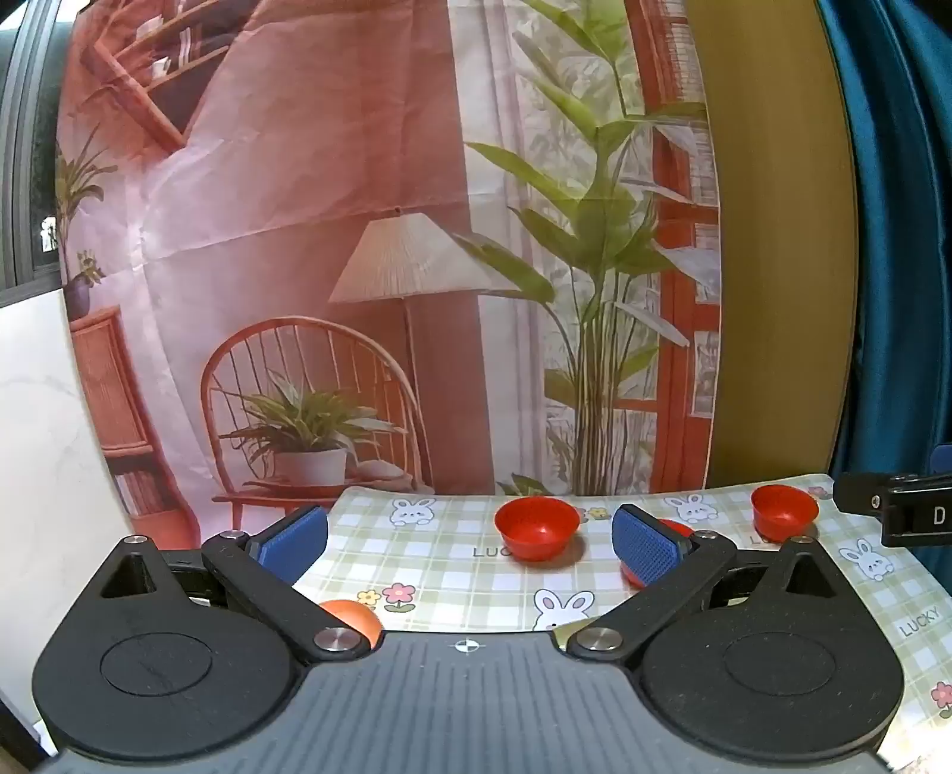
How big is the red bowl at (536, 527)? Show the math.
True size ≈ 10.8 cm
Edges: (497, 528), (576, 528)
Size in pixels = 576 - 497 = 79 px
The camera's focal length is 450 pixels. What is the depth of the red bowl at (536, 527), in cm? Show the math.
Distance = focal length × true size / size in pixels = 450 × 10.8 / 79 = 61.5 cm
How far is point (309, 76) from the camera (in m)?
0.522
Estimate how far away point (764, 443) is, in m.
0.644
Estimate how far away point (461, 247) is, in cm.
60.9
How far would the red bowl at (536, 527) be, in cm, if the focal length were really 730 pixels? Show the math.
Distance = focal length × true size / size in pixels = 730 × 10.8 / 79 = 99.8 cm
